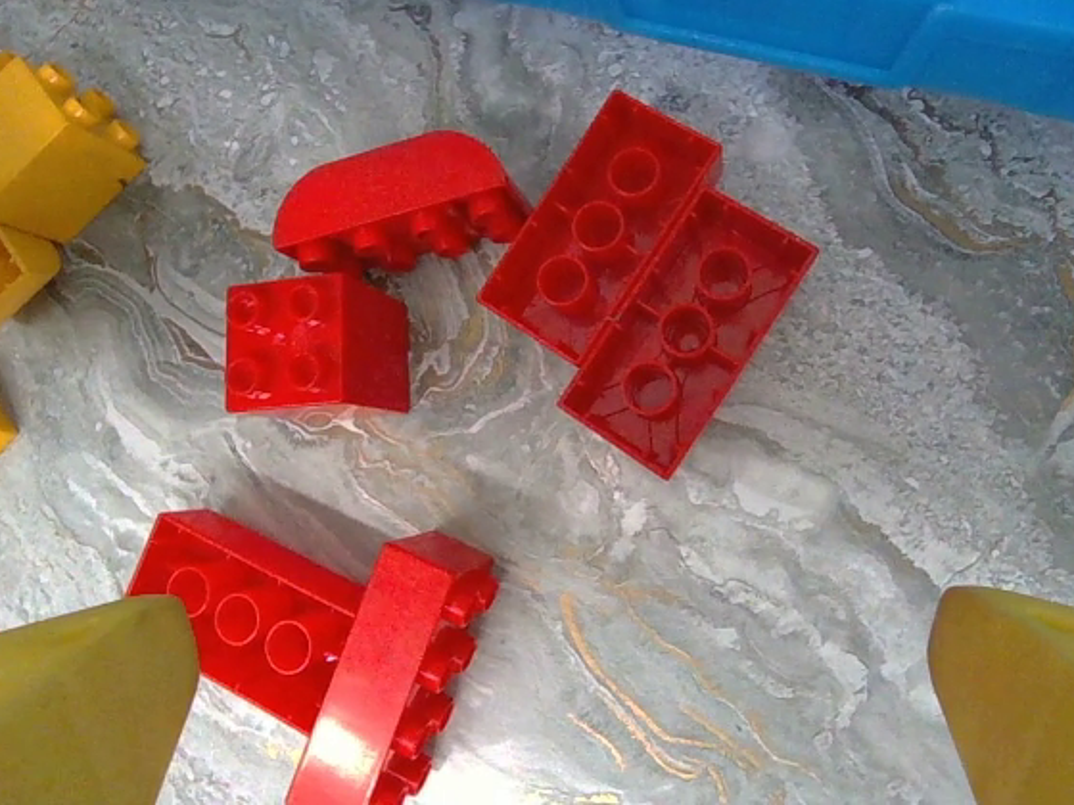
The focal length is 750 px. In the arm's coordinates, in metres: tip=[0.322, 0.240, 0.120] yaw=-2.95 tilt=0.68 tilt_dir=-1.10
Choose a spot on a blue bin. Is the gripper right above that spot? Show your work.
Blue bin: at (1046, 20)
Where the gripper would land: (650, 564)
Error right in the picture ≈ 0.084 m
Error up in the picture ≈ 0.101 m
Picture right, in the arm's axes = (cos(yaw), sin(yaw)) = (cos(-2.95), sin(-2.95)) = (-0.982, -0.190)
Picture up, in the arm's axes = (-sin(yaw), cos(yaw)) = (0.190, -0.982)
Move = error right × picture right + error up × picture up = 0.084 × (-0.982, -0.190) + 0.101 × (0.190, -0.982) = (-0.063, -0.115) m
New position = tip + move = (0.322, 0.240) + (-0.063, -0.115) = (0.259, 0.125) m
Length of the move = √((-0.063)² + (-0.115)²) = 0.131 m
Lined up (within 0.02 m)? 0.131 ≥ 0.02, so no
